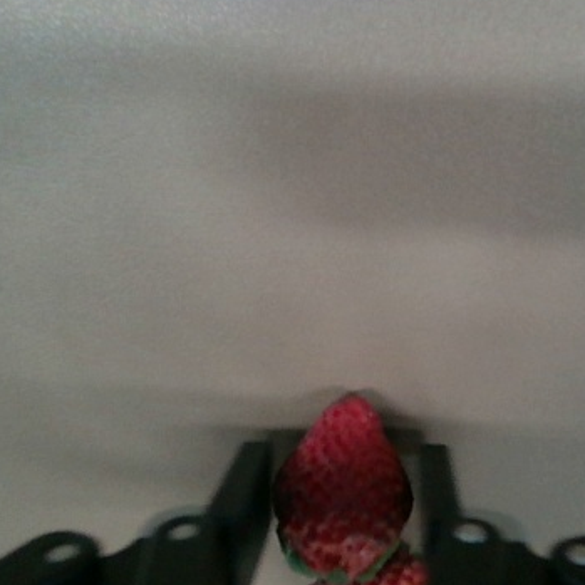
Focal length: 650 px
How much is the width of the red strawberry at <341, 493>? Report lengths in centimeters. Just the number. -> 3
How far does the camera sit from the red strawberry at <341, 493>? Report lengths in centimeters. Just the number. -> 14
